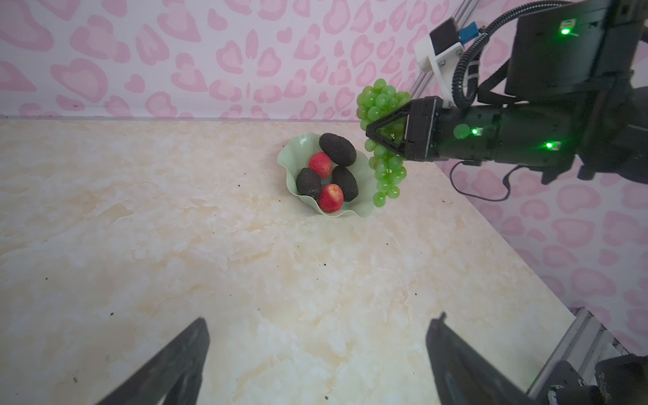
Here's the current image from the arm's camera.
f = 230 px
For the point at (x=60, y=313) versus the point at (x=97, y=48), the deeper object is the point at (x=97, y=48).
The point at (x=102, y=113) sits 466 millimetres from the camera.
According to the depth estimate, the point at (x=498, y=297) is 490 millimetres from the camera.
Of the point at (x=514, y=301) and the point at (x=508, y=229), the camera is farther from the point at (x=508, y=229).
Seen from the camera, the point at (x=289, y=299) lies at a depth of 350 millimetres.
